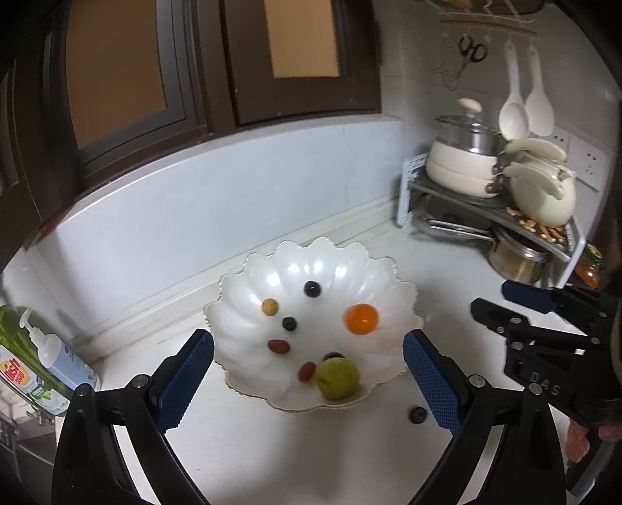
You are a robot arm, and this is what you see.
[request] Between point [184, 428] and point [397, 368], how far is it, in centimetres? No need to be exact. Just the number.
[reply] 28
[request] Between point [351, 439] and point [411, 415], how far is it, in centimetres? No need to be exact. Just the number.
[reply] 7
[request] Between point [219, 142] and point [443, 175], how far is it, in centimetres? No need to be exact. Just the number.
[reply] 40
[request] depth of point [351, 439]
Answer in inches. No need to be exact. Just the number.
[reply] 9
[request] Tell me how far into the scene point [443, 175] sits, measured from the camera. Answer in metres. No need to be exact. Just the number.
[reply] 0.39
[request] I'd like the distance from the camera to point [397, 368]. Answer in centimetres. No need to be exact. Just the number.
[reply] 22
